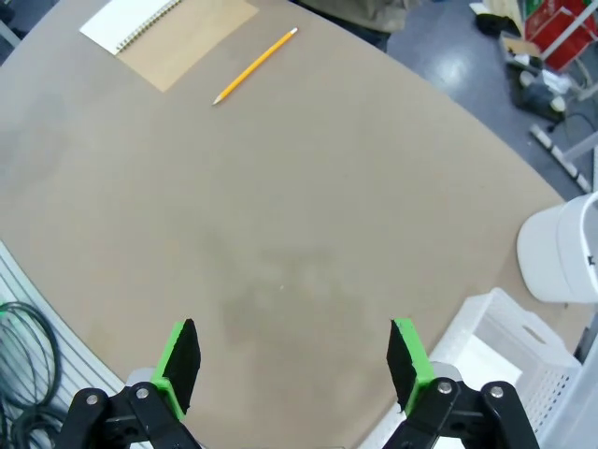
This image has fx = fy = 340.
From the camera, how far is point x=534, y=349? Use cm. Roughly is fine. 38 centimeters
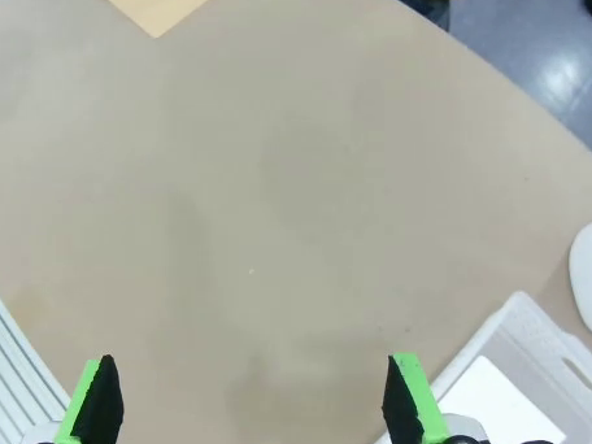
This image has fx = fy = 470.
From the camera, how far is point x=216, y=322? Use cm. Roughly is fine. 44 centimeters
